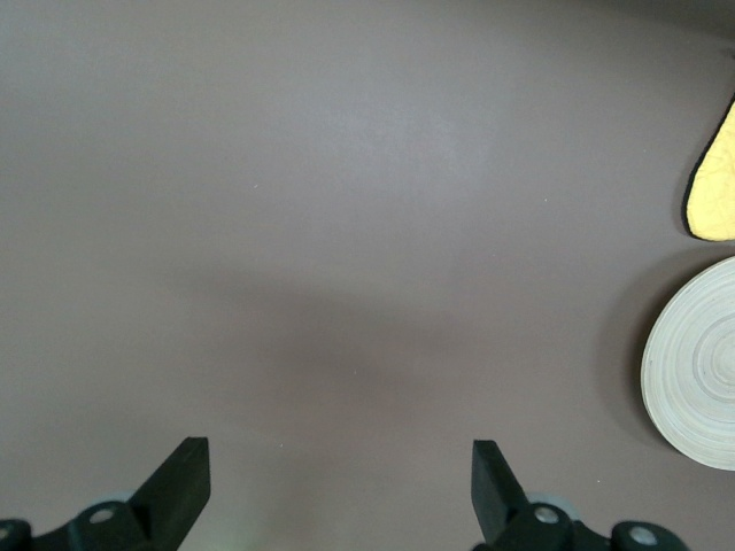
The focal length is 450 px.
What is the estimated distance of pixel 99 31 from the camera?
537 millimetres

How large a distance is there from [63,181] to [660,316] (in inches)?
31.21

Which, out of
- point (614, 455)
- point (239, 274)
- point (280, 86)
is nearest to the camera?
point (280, 86)

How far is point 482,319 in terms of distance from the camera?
599 mm

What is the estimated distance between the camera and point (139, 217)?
576 mm

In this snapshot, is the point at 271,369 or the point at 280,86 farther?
the point at 271,369

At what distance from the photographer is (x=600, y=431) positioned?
62.7 cm

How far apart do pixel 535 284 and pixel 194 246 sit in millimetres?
453

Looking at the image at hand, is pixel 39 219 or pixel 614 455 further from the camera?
pixel 614 455

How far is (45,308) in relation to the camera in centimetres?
59.6

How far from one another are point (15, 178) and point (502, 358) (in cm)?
68.1

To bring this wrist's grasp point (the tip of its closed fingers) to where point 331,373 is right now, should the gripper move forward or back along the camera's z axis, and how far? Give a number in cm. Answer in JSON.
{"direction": "forward", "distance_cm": 44.7}

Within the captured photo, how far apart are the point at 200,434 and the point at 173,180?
351 mm

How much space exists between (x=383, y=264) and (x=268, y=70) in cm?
28.0

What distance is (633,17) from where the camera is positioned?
0.535m

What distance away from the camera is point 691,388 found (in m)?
0.601

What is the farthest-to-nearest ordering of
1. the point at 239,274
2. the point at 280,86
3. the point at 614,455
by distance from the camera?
the point at 614,455 > the point at 239,274 > the point at 280,86

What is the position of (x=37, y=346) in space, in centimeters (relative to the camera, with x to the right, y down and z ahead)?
(-45.8, 9.0, 60.5)

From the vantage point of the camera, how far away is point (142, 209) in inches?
22.59

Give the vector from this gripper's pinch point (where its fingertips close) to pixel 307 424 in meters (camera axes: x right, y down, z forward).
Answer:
(-0.079, 0.139, 0.460)

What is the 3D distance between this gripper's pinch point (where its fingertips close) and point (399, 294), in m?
0.433

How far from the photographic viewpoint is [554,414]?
62.3cm

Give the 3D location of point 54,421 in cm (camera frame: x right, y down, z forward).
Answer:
(-44.7, 20.0, 62.3)

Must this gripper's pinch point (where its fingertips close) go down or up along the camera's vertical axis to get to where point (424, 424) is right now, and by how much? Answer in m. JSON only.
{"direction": "down", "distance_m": 0.139}

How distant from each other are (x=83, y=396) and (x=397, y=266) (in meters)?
0.475

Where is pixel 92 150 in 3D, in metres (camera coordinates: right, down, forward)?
(-0.354, -0.165, 0.561)

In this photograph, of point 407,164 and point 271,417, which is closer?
point 407,164
